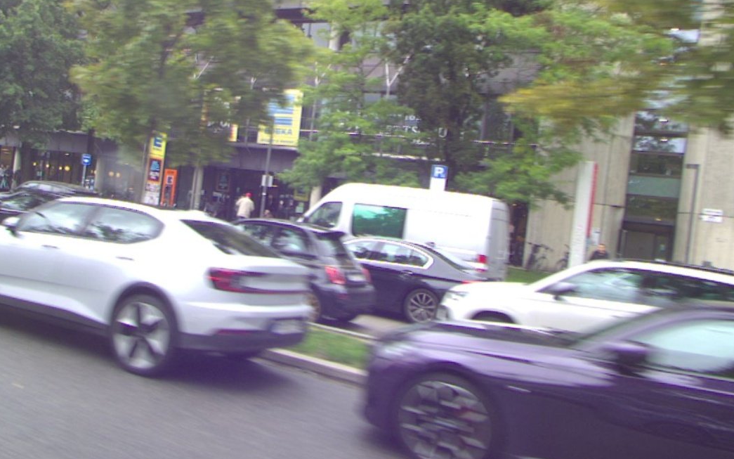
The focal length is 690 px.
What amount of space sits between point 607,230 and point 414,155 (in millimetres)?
8615

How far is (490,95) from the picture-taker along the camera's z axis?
2761 cm

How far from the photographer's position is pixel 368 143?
26.8 metres

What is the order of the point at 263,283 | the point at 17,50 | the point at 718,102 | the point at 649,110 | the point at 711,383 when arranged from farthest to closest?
the point at 17,50
the point at 718,102
the point at 649,110
the point at 263,283
the point at 711,383

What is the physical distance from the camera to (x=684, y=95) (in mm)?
7324

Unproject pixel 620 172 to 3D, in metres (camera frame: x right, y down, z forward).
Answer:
(10.08, -2.24, 29.72)

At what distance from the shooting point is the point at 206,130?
998cm

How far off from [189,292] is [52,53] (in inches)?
1100

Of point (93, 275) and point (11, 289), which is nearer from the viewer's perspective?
point (93, 275)

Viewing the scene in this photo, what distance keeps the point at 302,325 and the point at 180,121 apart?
14.1 ft

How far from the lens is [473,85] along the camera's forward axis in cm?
2557

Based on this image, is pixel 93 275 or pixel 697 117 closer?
pixel 93 275

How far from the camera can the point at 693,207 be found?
28796mm

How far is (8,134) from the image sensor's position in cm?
3799

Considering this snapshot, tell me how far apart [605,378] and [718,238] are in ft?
87.2

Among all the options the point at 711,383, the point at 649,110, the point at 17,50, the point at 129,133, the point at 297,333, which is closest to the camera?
the point at 711,383

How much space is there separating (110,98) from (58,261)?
3.47 m

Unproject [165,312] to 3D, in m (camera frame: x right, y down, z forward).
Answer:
(-1.77, 0.70, 5.90)

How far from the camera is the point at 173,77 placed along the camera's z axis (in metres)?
8.93

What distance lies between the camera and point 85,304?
6.31 metres

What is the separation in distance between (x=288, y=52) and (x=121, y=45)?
292 centimetres

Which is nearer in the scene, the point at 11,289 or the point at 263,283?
the point at 263,283

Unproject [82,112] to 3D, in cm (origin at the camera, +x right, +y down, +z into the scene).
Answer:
(-1321, -523, 3065)
